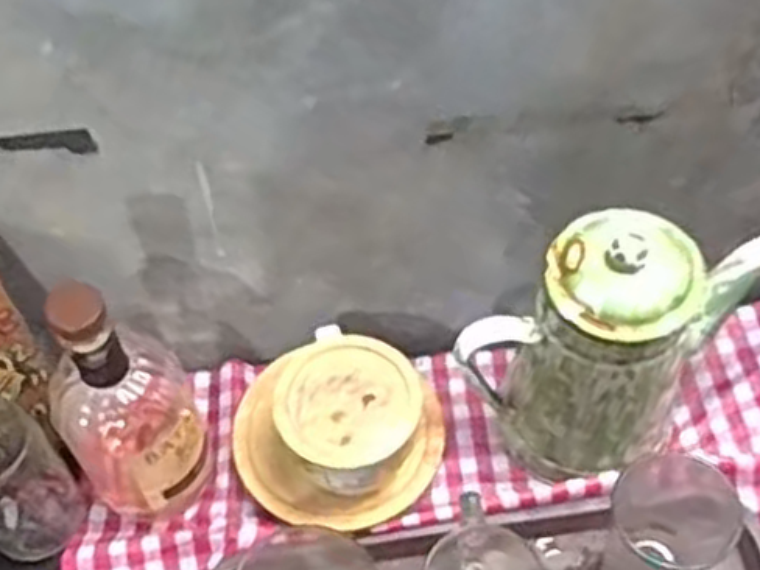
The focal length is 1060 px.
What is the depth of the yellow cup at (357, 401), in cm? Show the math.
Edges: (379, 341), (313, 481)
Real size ≈ 11.1 cm
Apparent size = √((379 - 313)² + (481 - 341)²) = 155 px
Distance = focal length · real size / apparent size = 1060 · 11.1 / 155 = 75.9 cm
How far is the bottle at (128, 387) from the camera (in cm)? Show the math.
Edges: (53, 287), (181, 511)
Real size ≈ 17.4 cm
Apparent size = √((181 - 53)² + (511 - 287)²) = 258 px
Distance = focal length · real size / apparent size = 1060 · 17.4 / 258 = 71.5 cm
